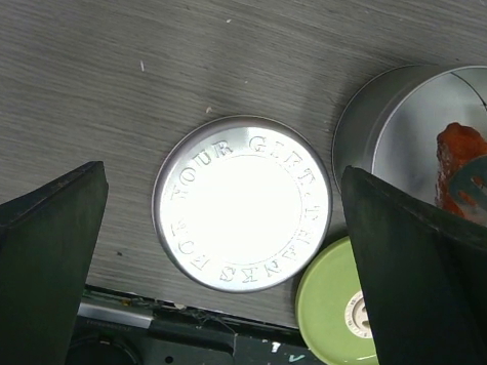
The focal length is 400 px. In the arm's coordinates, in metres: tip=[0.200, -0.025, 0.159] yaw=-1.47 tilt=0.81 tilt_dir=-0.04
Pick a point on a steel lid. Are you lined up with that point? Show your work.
Steel lid: pixel (241, 204)
Spot straight below the gripper: (197, 136)
Offset right in the image ≈ 0.032 m
Offset up in the image ≈ -0.048 m
Image right, in the arm's axes = (cos(yaw), sin(yaw)) = (cos(-1.47), sin(-1.47)) = (0.101, -0.995)
Image up, in the arm's axes = (-sin(yaw), cos(yaw)) = (0.995, 0.101)
Move = offset right × image right + offset up × image up = 0.032 × (0.101, -0.995) + (-0.048) × (0.995, 0.101) = (-0.045, -0.037) m
Goal = tip + move = (0.200, -0.025) + (-0.045, -0.037) = (0.155, -0.062) m
Length of the move = √((-0.045)² + (-0.037)²) = 0.058 m
Lined up (within 0.02 m)? 0.058 ≥ 0.02, so no
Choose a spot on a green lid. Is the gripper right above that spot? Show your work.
Green lid: pixel (332, 317)
Spot straight below the gripper: (197, 136)
Offset right in the image ≈ 0.107 m
Offset up in the image ≈ -0.143 m
Image right, in the arm's axes = (cos(yaw), sin(yaw)) = (cos(-1.47), sin(-1.47)) = (0.101, -0.995)
Image up, in the arm's axes = (-sin(yaw), cos(yaw)) = (0.995, 0.101)
Move = offset right × image right + offset up × image up = 0.107 × (0.101, -0.995) + (-0.143) × (0.995, 0.101) = (-0.131, -0.121) m
Goal = tip + move = (0.200, -0.025) + (-0.131, -0.121) = (0.069, -0.146) m
Length of the move = √((-0.131)² + (-0.121)²) = 0.178 m
Lined up (within 0.02 m)? 0.178 ≥ 0.02, so no
